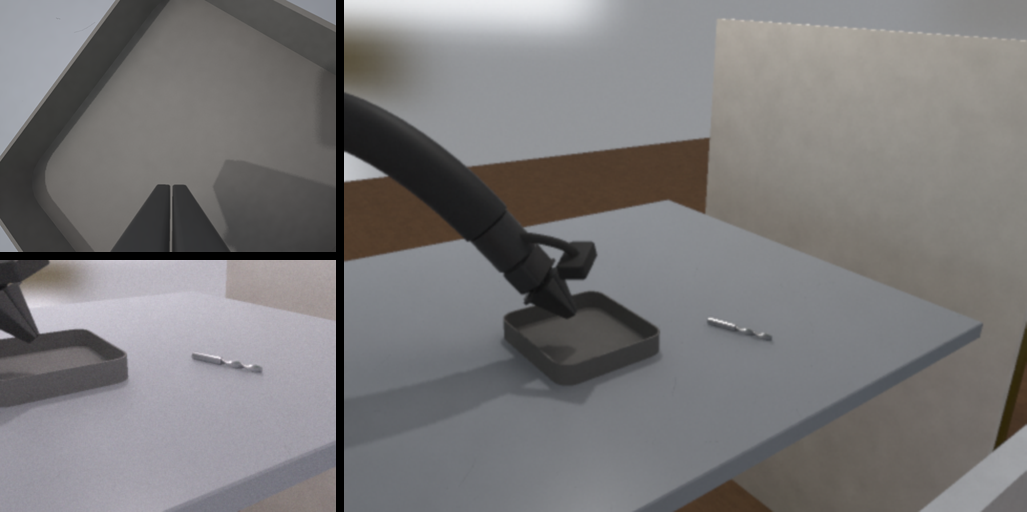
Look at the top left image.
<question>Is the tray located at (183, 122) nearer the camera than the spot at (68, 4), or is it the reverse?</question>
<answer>The tray located at (183, 122)</answer>
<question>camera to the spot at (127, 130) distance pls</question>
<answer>~5.5 inches</answer>
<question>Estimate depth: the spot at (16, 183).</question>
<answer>~5.6 inches</answer>
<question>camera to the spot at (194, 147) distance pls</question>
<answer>~5.0 inches</answer>
